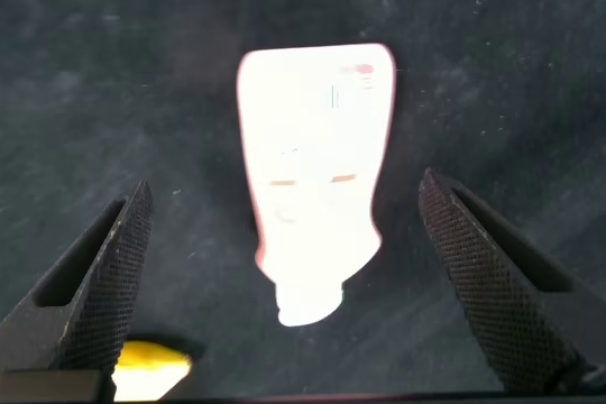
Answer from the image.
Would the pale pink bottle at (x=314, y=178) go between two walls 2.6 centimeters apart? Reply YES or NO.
NO
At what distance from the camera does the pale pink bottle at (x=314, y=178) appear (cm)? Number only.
13
